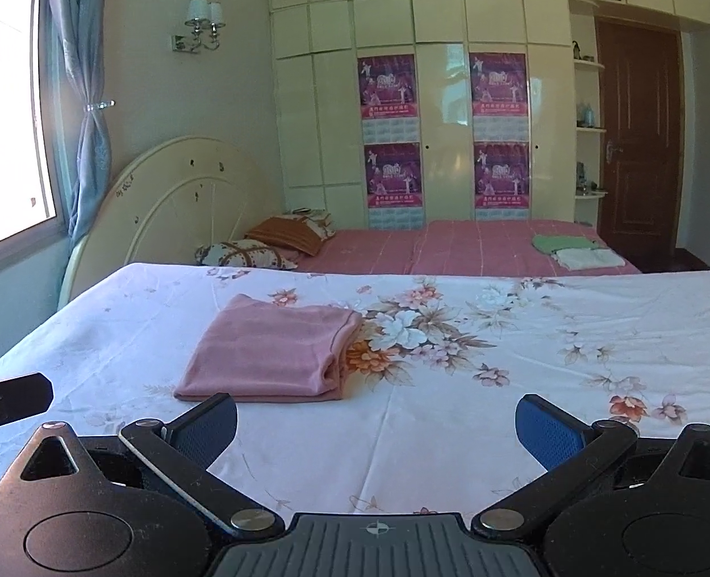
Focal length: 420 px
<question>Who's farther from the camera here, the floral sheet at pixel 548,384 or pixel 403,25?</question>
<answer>pixel 403,25</answer>
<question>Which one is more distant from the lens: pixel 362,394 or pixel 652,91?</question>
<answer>pixel 652,91</answer>
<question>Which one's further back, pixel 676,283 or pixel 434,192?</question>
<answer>pixel 434,192</answer>
